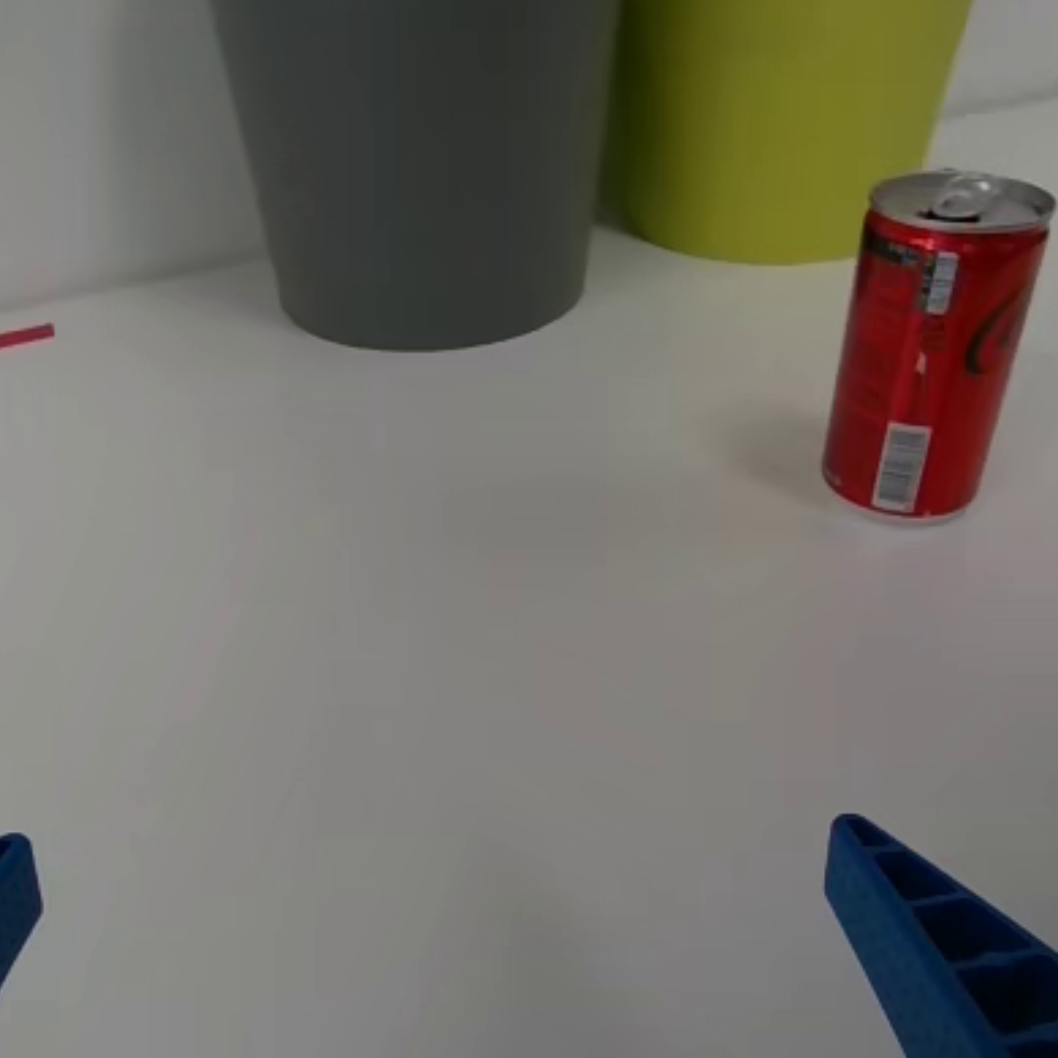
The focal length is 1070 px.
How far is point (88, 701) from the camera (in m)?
0.30
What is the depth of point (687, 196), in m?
0.56
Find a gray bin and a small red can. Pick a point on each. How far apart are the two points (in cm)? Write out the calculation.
Gray bin: at (413, 36), depth ≈ 40.8 cm
Small red can: at (937, 343), depth ≈ 31.8 cm
Difference across the image ≈ 20.9 cm
Depth difference = 40.8 - 31.8 = 9.0 cm
Distance = √(difference across the image² + depth difference²) = √(20.9² + 9.0²) = 22.8 cm
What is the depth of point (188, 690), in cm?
30.7
